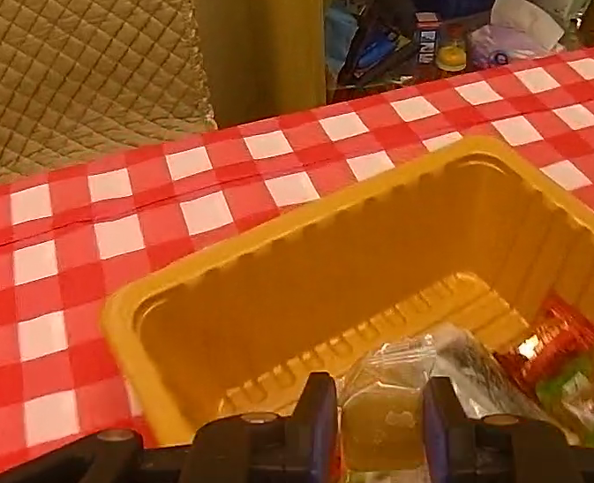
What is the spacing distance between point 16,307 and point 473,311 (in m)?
0.254

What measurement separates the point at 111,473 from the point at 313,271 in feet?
0.726

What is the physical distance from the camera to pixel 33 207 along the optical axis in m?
0.412

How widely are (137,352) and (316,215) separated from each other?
4.04 inches

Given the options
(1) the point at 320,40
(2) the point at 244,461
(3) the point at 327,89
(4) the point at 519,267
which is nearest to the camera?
(2) the point at 244,461

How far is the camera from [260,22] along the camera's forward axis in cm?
114.2

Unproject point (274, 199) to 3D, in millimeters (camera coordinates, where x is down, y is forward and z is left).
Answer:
(-25, 403, 14)

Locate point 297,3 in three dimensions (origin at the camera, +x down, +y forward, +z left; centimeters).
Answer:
(-34.1, 90.3, 0.5)

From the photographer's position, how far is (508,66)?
50.2 cm

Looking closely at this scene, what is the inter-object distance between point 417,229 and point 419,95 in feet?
0.619

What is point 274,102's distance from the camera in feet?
3.914

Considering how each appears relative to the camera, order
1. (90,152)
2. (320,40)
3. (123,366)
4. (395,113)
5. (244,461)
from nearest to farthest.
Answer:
(244,461)
(123,366)
(395,113)
(320,40)
(90,152)

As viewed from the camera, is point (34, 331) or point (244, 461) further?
point (34, 331)

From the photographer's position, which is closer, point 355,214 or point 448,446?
point 448,446

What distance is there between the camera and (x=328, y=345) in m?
0.324

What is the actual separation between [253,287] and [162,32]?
2.561 feet

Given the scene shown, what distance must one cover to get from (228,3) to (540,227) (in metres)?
1.028

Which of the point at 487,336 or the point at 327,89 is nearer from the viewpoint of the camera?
the point at 487,336

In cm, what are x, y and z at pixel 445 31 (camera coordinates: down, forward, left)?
(-34.8, 102.8, -23.9)

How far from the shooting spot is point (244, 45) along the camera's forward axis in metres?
1.267

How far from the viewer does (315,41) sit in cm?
87.7

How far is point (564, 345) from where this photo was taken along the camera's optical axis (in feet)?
0.937

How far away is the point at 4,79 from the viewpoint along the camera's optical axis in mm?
917
